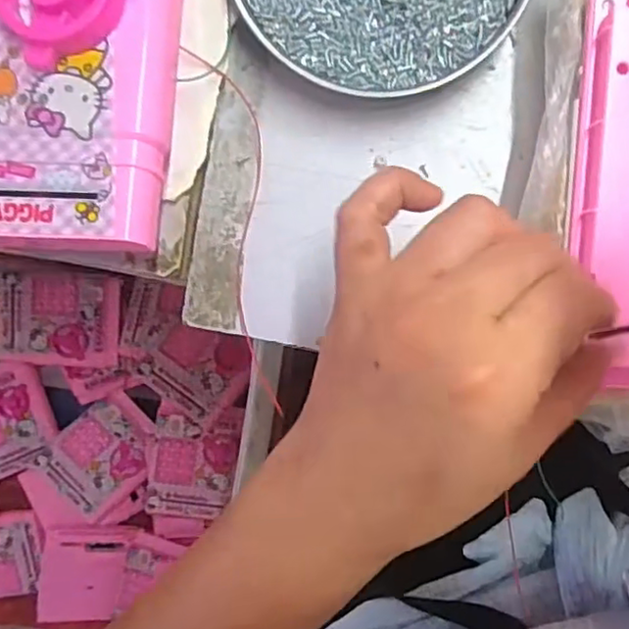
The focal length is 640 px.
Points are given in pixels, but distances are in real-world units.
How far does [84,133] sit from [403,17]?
0.148 m

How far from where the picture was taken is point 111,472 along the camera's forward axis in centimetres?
95.5

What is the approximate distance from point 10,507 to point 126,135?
2.986 ft

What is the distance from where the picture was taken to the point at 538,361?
18.0 centimetres

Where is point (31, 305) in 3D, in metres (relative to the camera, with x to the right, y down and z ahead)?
(-0.387, -0.009, 0.935)

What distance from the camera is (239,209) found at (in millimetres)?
322

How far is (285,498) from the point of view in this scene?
0.705 ft

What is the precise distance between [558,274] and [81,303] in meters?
0.834

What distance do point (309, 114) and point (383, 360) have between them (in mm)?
167

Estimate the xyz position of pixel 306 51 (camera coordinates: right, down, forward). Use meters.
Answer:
(-0.002, -0.115, 0.294)

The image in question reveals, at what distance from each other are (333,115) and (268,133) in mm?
32

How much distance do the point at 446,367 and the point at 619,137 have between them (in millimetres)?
139

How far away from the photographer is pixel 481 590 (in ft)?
1.194

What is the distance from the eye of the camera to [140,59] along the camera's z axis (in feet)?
0.919

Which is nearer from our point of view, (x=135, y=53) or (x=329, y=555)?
(x=329, y=555)

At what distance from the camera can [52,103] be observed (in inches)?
10.85

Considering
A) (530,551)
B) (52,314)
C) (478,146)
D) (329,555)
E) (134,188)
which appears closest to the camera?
(329,555)

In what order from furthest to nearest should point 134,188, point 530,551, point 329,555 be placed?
point 530,551
point 134,188
point 329,555

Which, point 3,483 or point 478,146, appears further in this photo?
point 3,483

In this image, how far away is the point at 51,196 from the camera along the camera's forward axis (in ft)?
0.897

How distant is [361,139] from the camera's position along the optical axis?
12.36 inches

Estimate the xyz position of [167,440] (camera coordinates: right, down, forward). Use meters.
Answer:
(-0.199, 0.175, 0.893)

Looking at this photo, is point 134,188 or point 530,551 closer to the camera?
point 134,188
